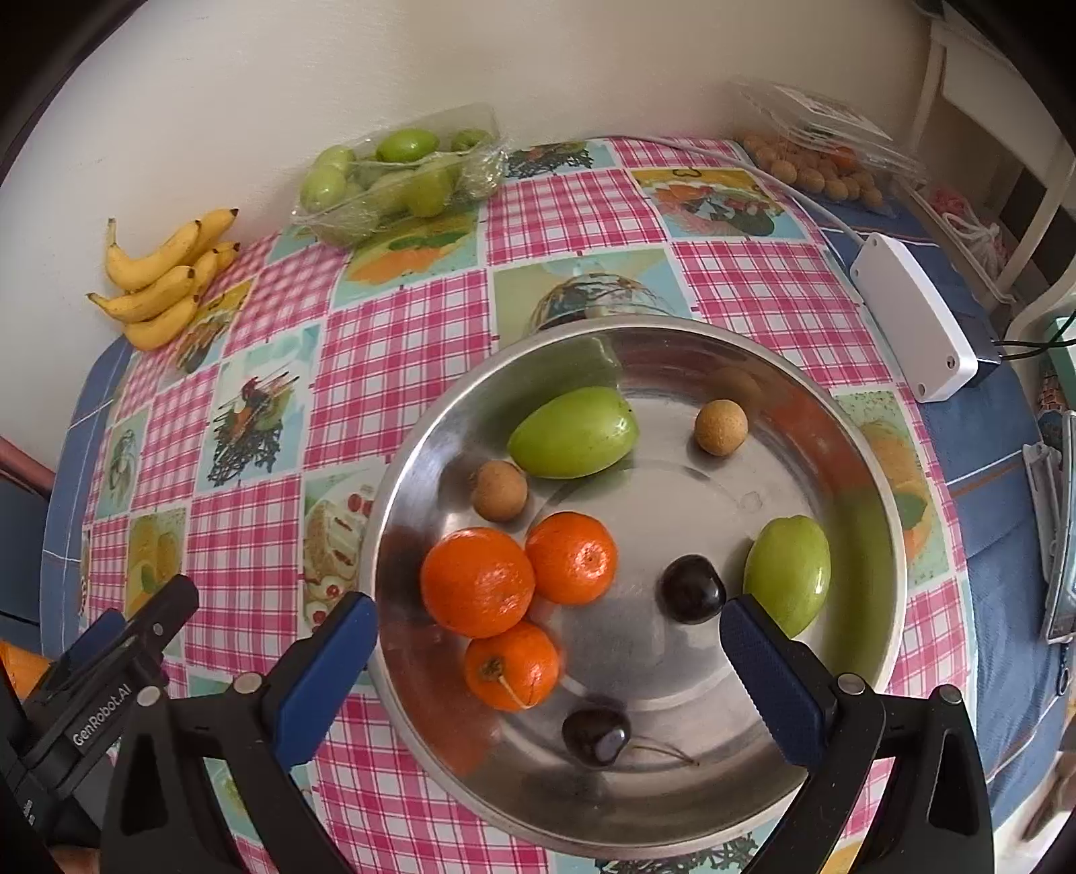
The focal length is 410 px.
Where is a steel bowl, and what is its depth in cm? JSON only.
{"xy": [674, 499], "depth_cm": 18.4}
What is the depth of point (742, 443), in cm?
18.5
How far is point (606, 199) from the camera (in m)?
0.267
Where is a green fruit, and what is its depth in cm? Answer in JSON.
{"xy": [584, 429], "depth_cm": 16.7}
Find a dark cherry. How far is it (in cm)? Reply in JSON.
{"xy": [689, 587], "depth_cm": 14.9}
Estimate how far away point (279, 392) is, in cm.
24.4
